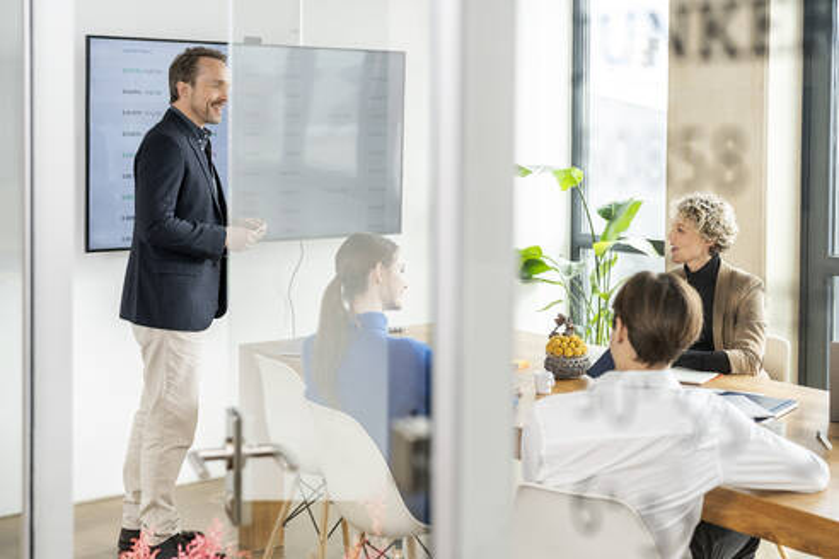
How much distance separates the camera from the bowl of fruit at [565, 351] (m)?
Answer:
About 4.7 m
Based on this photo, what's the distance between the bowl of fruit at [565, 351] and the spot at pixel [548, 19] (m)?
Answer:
About 1.0 m
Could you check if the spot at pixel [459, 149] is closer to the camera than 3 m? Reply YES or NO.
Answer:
NO
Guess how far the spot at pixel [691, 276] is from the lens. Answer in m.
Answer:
About 4.5 m
